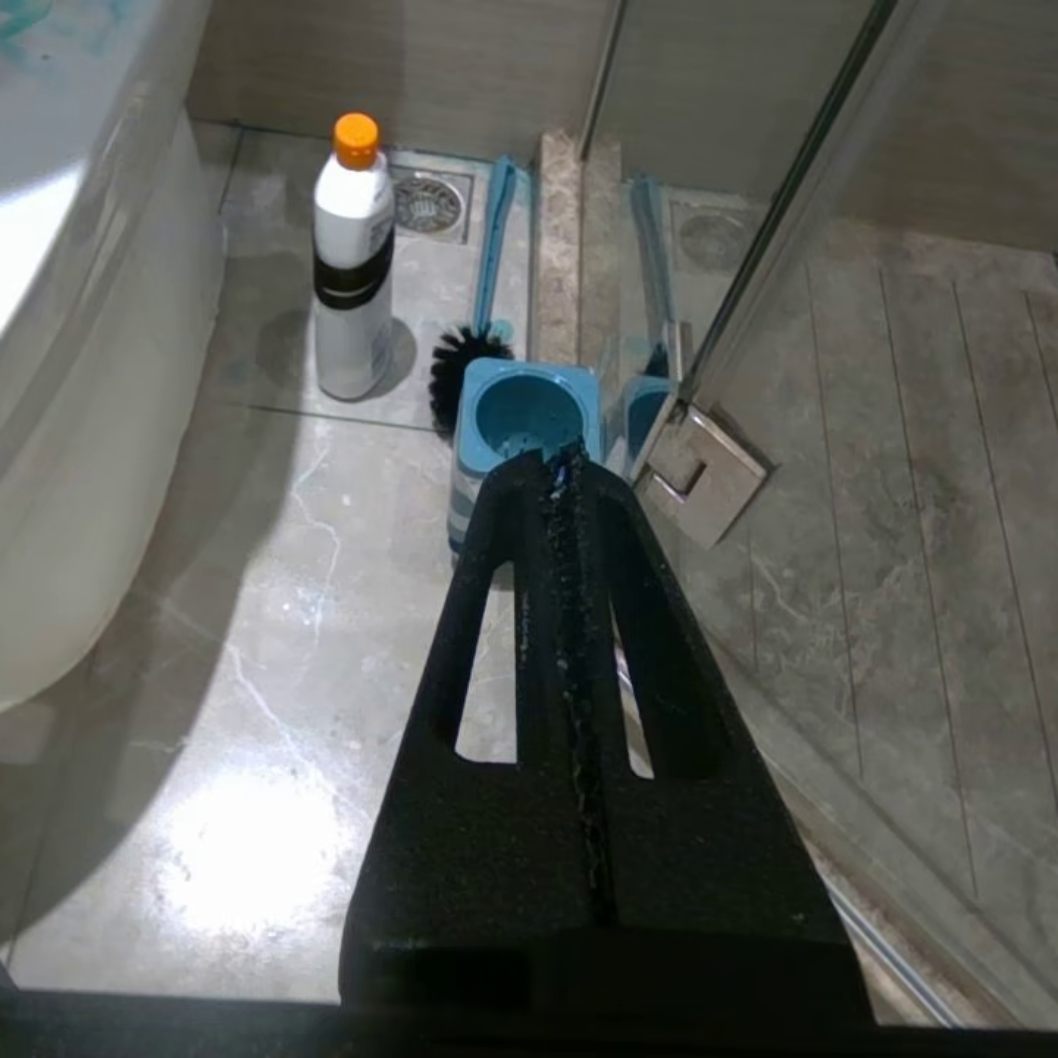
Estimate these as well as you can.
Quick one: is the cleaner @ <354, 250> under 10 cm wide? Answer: Yes
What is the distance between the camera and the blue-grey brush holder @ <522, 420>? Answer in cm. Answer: Looks like 73.1 cm.
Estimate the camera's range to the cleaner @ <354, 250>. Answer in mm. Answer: Roughly 724 mm.
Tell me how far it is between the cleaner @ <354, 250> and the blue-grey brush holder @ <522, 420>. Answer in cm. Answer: Looks like 18.3 cm.
